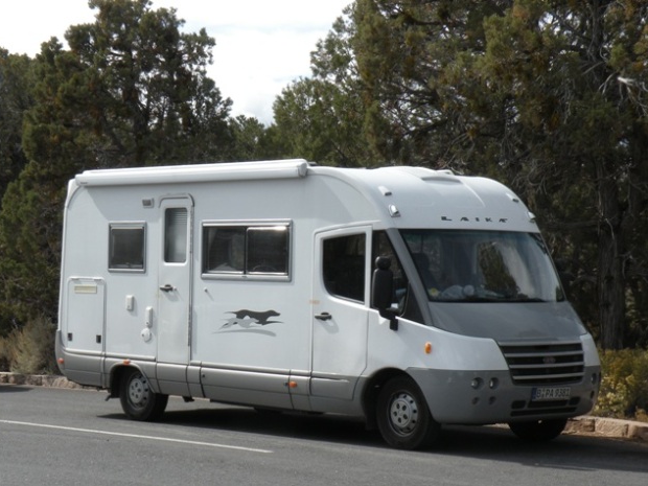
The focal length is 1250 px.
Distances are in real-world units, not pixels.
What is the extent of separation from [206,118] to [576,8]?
1040cm

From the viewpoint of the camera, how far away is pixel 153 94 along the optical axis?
2481cm

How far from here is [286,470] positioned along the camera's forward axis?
10774 mm

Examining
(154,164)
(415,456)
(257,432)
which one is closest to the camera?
(415,456)

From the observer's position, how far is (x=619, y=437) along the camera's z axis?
1342 cm

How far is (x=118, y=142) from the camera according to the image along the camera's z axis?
24767mm

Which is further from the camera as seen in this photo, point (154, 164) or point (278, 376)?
point (154, 164)

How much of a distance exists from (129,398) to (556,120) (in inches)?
260

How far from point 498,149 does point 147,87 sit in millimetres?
8774

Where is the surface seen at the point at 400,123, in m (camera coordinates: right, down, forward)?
(1.22, -1.90, 19.97)

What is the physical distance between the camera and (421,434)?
12.0 metres

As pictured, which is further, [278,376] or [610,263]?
[610,263]

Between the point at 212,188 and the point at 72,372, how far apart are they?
3319mm

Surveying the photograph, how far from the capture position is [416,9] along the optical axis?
752 inches

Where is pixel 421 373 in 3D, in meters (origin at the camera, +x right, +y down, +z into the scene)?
(0.92, 1.24, 11.86)

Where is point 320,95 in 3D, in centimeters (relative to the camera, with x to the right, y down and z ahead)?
(-7, -296, 2519)

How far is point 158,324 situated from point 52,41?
11769 millimetres

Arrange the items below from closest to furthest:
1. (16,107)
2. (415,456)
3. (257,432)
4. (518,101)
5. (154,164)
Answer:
(415,456), (257,432), (518,101), (154,164), (16,107)

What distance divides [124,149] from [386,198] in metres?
13.1

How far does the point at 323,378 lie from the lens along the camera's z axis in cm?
1287

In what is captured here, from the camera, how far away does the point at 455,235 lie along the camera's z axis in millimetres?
12632

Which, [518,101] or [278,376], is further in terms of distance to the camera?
[518,101]

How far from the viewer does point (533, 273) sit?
12819 mm
